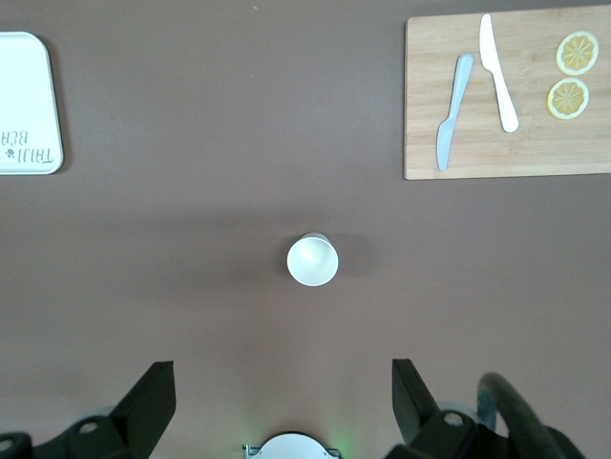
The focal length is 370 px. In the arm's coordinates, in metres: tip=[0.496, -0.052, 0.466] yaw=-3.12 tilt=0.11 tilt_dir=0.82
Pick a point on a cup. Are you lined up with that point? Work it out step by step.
Cup: pixel (312, 260)
Going straight down, the gripper lands at: (318, 213)
Error right in the image ≈ -0.008 m
Error up in the image ≈ -0.063 m
Image right, in the arm's axes = (cos(yaw), sin(yaw)) = (cos(-3.12), sin(-3.12)) = (-1.000, -0.022)
Image up, in the arm's axes = (-sin(yaw), cos(yaw)) = (0.022, -1.000)
Move = error right × image right + error up × image up = -0.008 × (-1.000, -0.022) + (-0.063) × (0.022, -1.000) = (0.007, 0.063) m
New position = tip + move = (0.496, -0.052) + (0.007, 0.063) = (0.503, 0.011) m
Length of the move = √(0.007² + 0.063²) = 0.063 m
Lined up (within 0.02 m)? 0.063 ≥ 0.02, so no
